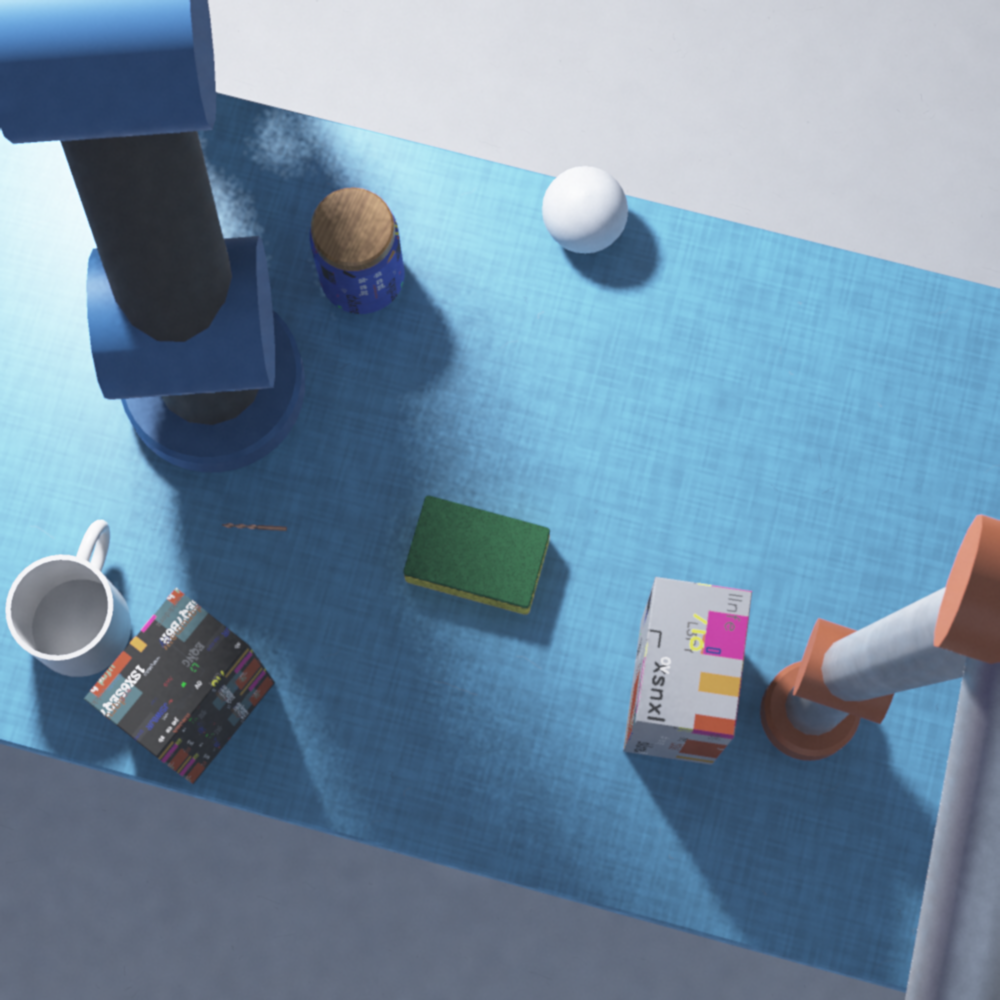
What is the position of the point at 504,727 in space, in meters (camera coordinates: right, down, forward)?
(0.003, 0.170, 1.549)

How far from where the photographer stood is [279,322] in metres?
1.59

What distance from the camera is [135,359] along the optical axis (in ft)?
4.64

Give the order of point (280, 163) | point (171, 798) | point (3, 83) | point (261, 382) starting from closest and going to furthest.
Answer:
point (3, 83) → point (261, 382) → point (280, 163) → point (171, 798)

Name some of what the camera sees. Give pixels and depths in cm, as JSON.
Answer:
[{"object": "ball", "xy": [585, 209], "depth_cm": 158.0}]

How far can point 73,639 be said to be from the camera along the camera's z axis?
5.126ft

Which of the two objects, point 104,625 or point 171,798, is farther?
point 171,798

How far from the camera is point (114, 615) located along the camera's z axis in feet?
4.93

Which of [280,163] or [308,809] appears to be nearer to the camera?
[308,809]

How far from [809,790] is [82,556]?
563 millimetres

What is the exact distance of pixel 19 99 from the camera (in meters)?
1.15

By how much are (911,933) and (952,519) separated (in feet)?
1.03

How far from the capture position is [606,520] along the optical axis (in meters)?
1.59

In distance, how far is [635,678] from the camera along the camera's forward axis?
1.51m

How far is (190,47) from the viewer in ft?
3.75

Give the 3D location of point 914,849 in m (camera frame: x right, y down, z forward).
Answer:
(0.305, 0.257, 1.526)

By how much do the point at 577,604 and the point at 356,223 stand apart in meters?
0.33

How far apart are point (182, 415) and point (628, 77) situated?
3.328ft
